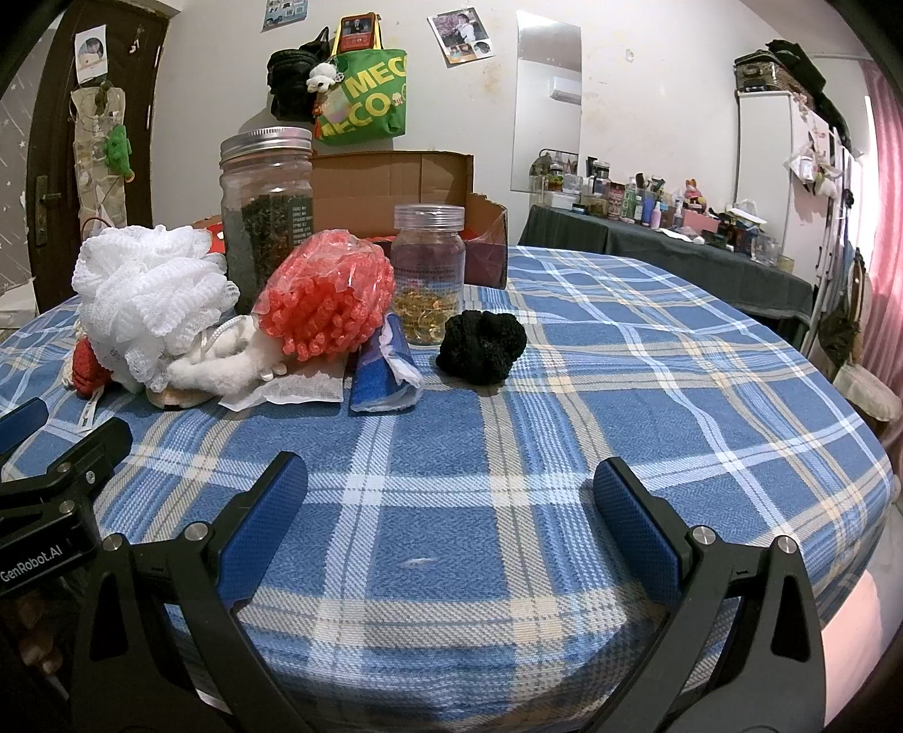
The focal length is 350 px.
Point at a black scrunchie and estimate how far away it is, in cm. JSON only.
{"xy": [481, 347], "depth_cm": 15.4}
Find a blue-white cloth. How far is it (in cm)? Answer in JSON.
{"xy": [446, 581], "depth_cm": 7.6}
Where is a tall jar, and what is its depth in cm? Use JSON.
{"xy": [268, 194], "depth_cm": 15.2}
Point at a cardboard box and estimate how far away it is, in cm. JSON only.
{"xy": [359, 189], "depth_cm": 47.8}
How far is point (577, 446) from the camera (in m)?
0.13
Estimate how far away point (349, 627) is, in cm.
6.2
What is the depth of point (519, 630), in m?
0.06
